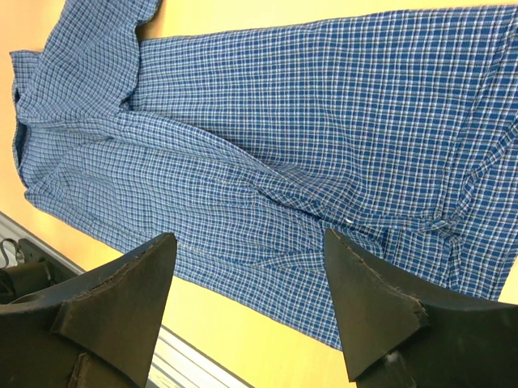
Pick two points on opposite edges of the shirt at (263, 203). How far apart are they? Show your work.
Physical span: about 26.5 cm
Opposite edges: (262, 313), (266, 28)
Span in the image = sqrt((266 - 262)^2 + (313 - 28)^2) = 285 px
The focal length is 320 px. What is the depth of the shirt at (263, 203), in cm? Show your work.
Distance from the camera = focal length * physical span / span in the image = 320 * 26.5 / 285 = 29.8 cm
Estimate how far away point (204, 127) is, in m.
0.324
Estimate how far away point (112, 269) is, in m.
0.096
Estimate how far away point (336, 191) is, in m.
0.261
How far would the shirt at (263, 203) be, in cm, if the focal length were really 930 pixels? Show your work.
Distance from the camera = focal length * physical span / span in the image = 930 * 26.5 / 285 = 86.5 cm
